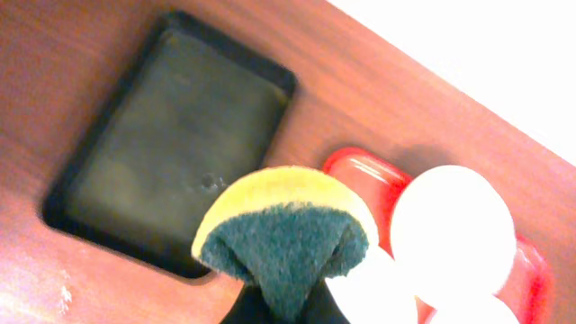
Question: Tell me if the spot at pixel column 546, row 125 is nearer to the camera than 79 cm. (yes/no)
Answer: yes

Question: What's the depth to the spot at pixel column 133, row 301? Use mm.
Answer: 322 mm

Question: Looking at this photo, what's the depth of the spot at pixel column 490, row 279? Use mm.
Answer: 420 mm

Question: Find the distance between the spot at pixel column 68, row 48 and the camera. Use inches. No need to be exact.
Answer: 13 in

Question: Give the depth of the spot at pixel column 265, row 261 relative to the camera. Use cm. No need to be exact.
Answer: 7 cm

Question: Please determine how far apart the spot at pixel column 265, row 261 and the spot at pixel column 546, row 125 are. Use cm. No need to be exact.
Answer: 60 cm

